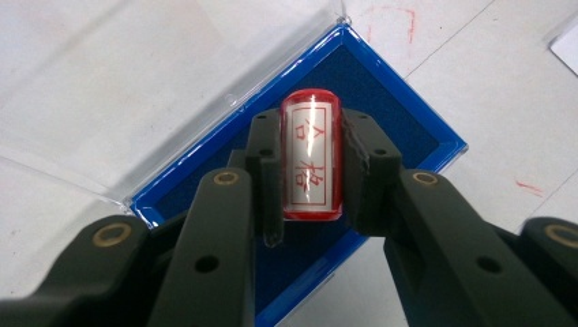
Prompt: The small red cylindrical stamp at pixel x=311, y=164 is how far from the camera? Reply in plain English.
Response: That's 104 mm.

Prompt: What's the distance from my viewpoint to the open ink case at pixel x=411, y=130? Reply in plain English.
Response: Depth: 136 mm.

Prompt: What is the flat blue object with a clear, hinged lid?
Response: An open ink pad case

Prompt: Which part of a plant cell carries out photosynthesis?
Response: The chloroplast

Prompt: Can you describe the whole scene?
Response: Two dark gripper fingers reach in from the bottom of the view and hold a small red cylinder with red characters on a white label. Beneath it, a blue case with a clear lid lies open on a pale surface. The surface has a few thin dark lines and some reddish marks.

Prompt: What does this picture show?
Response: A black gripper holds a small red cylinder with a white label over an open blue case.

